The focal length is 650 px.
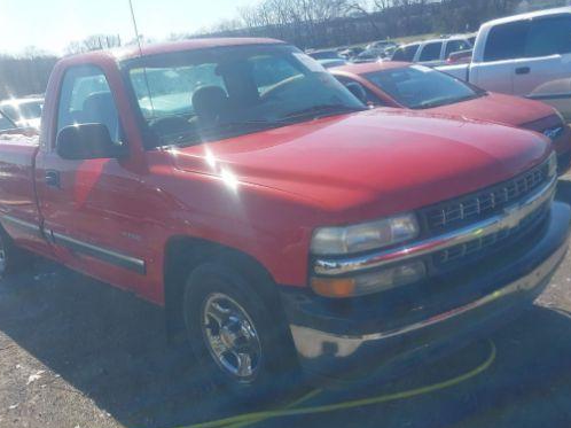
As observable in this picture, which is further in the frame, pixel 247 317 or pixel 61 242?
pixel 61 242

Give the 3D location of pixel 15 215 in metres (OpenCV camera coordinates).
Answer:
(-2.33, 0.01, 5.47)

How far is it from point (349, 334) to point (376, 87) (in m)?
5.23

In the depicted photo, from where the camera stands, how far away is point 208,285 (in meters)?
3.37

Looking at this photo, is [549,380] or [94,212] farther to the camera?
[94,212]

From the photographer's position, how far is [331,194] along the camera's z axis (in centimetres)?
284

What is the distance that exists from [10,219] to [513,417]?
440cm

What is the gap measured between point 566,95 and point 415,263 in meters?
7.18

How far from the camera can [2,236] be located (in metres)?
6.14

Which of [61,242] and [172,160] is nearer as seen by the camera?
[172,160]

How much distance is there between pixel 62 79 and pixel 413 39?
4077cm

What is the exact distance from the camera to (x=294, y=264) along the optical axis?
2.84 meters

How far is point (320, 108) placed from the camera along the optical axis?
4332 millimetres

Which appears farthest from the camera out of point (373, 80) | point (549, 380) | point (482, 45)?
point (482, 45)

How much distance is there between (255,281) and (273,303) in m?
0.14

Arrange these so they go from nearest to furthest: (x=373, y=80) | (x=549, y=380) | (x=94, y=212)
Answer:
(x=549, y=380) < (x=94, y=212) < (x=373, y=80)

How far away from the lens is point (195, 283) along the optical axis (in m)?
3.46

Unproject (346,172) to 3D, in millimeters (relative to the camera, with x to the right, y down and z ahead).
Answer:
(281, -189, 2993)

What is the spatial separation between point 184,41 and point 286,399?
2576 millimetres

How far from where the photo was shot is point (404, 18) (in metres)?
49.7

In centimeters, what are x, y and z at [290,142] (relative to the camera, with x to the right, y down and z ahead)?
(3, -39, 354)

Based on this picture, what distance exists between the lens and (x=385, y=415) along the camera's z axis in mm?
3356

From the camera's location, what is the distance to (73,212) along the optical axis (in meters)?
4.43
